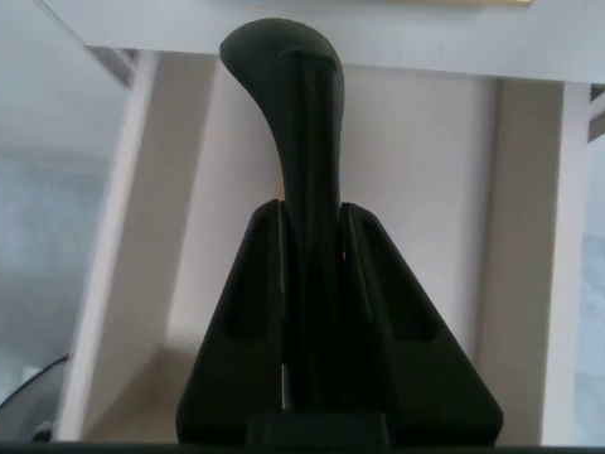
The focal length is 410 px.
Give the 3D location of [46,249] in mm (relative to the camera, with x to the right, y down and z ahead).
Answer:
(-612, 53, 944)

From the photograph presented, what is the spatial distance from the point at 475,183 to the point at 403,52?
0.273m

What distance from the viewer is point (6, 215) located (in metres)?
0.975

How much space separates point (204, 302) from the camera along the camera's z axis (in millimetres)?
456

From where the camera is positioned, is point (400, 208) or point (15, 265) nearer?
point (400, 208)

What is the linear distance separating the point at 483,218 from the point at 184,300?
0.361 metres

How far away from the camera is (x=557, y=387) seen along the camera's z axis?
0.328 metres

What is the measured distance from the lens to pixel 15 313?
91.4 centimetres

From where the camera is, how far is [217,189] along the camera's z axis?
47.4cm

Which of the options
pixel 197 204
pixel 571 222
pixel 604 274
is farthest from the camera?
pixel 604 274

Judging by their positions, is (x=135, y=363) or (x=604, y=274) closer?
(x=135, y=363)

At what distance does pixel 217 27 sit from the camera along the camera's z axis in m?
0.270

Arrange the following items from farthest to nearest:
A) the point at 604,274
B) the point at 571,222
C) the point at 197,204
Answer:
the point at 604,274 → the point at 197,204 → the point at 571,222

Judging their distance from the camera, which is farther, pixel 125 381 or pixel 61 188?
pixel 61 188

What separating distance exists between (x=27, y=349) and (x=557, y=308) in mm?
1021

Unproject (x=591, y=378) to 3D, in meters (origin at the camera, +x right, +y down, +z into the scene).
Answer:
(0.551, 0.290, 0.803)

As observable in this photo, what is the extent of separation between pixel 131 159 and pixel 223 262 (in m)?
0.171

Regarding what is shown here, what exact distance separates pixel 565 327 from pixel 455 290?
163 mm

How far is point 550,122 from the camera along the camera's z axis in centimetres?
36.1

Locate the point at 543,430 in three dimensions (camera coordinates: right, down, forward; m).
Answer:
(0.189, 0.160, 0.328)

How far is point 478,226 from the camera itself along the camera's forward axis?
0.496m

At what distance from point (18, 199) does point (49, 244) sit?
0.155m

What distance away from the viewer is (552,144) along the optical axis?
351 millimetres
